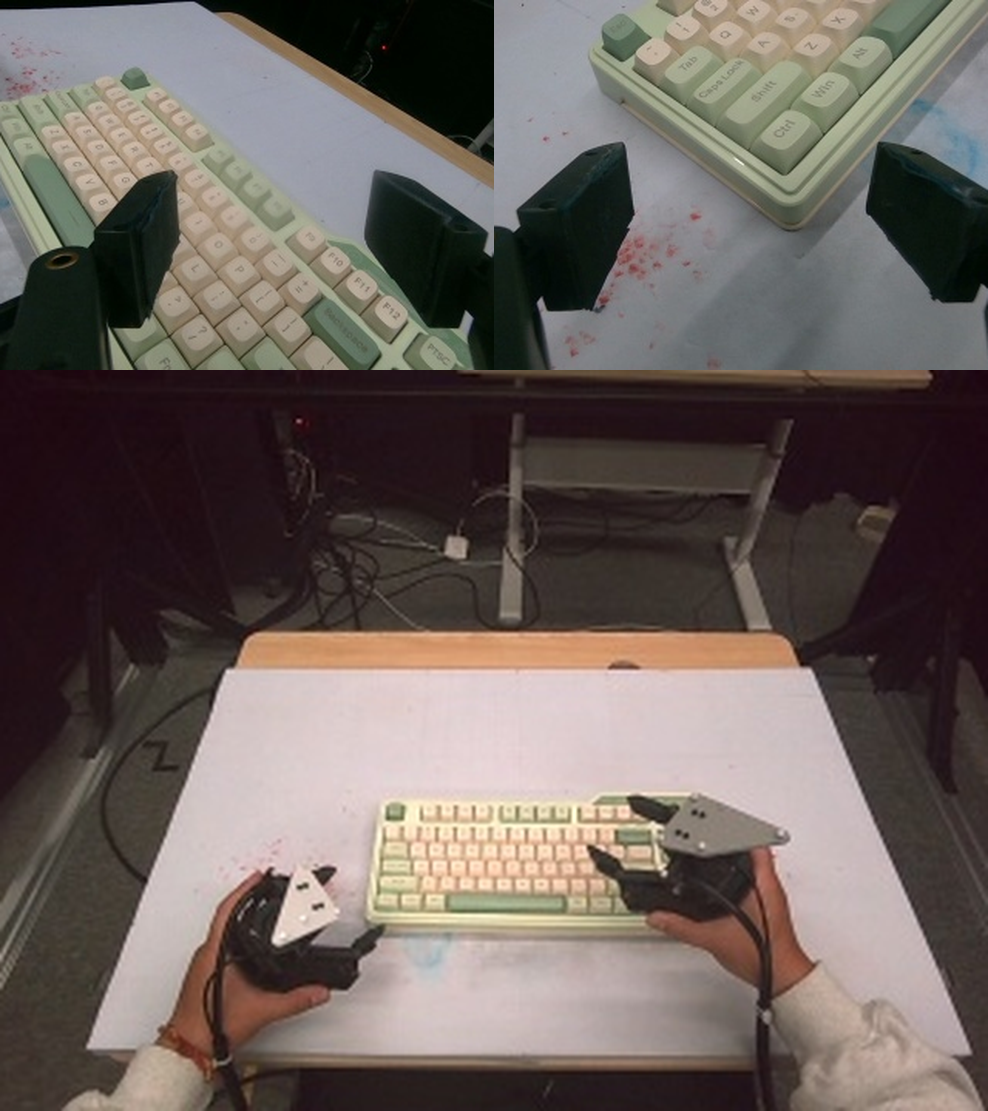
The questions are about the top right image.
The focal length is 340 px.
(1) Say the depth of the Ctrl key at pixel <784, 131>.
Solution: Close to 12.3cm.
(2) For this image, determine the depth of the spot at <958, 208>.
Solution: It's roughly 7.4cm from the lens.
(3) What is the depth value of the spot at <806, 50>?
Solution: 13.9cm from the camera.
